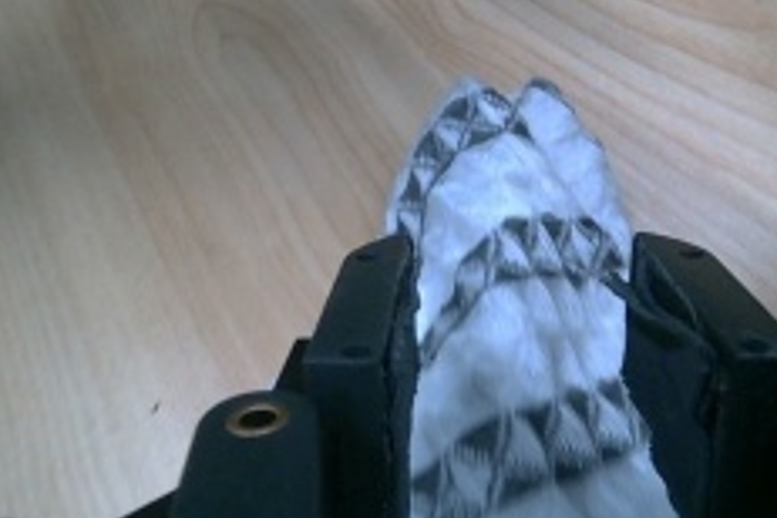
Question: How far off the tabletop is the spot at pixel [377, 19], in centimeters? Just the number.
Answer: 0.0

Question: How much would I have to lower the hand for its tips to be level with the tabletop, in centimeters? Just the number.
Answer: 4.4

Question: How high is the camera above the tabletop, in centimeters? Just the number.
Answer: 14.0

